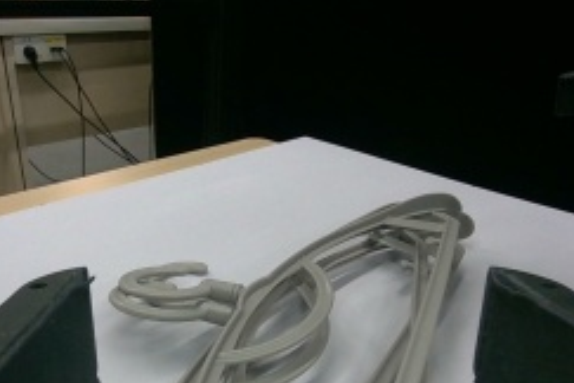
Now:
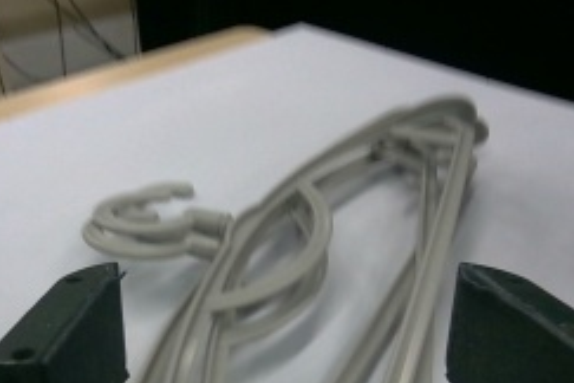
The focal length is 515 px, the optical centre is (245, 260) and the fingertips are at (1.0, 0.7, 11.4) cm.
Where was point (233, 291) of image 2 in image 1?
[244, 348]
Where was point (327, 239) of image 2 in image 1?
[329, 308]
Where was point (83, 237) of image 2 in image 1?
[110, 301]
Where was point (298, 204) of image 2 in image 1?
[303, 280]
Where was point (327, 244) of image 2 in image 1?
[328, 313]
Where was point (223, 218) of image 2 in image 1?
[235, 288]
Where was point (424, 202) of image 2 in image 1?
[416, 282]
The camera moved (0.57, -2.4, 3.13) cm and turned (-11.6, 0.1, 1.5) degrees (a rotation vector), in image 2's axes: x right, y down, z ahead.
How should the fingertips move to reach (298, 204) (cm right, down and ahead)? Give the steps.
Same point in image 1: (303, 280)
Lens distortion: small
With the camera's turn undone = (303, 280) rotated by (11.6, -0.1, -1.5) degrees = (302, 173)
Shift in y = 173 − 204 = -31 px
Pixels from centre = 173 − 260 = -87 px
Depth = (focal length × move down − pixels from centre × move ahead) / shift = (515 × (-2.4) − (-87) × 3.13) / (-31) = (-1236 − (-272.31)) / (-31) = -963.69 / (-31) = 31.1 cm
Right of the camera = (x − centre x) × depth / focal length = (298 − 245) × 31.1 / 515 = 3.2 cm
Down from the camera = (y − centre y) × depth / focal length = (204 − 260) × 31.1 / 515 = -3.4 cm
Offset = (right, down, depth) − fingertips = (3.2, -3.4, 31.1) − (1.0, 0.7, 11.4) = (2.2, -4.1, 19.7) cm
Is that point where the fingertips would close? no
